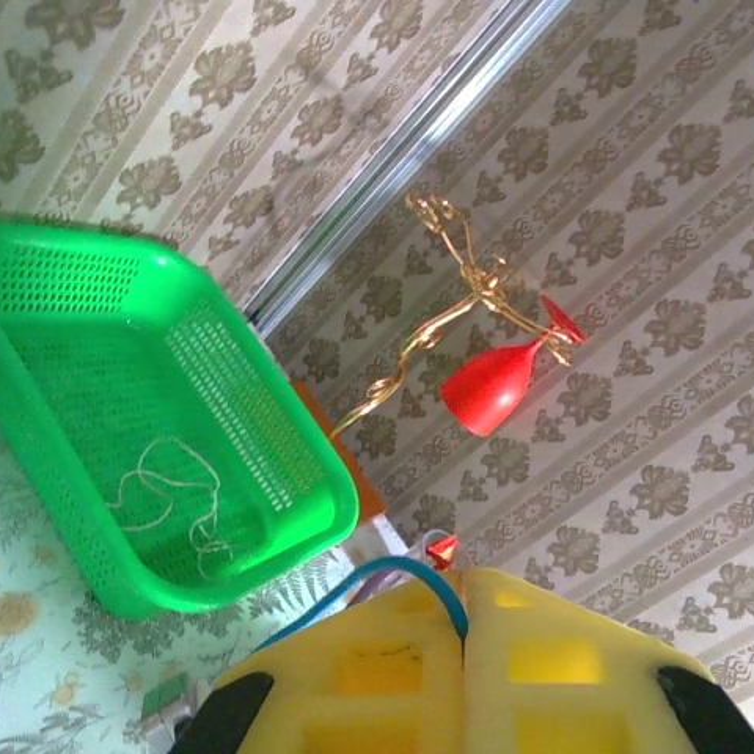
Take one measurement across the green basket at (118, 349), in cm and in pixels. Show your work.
Actual span ≈ 25.2 cm
Edges: (19, 459), (249, 328)
Span in the image = sqrt((249 - 19)^2 + (459 - 328)^2) = 265 px
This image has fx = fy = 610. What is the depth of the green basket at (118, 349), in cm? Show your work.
Depth = focal length * actual span / span in the image = 610 * 25.2 / 265 = 58.0 cm
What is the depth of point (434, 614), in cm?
7.7
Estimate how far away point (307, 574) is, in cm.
64.1
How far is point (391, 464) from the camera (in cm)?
87.1
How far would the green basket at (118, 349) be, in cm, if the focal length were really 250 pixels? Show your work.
Depth = focal length * actual span / span in the image = 250 * 25.2 / 265 = 23.8 cm
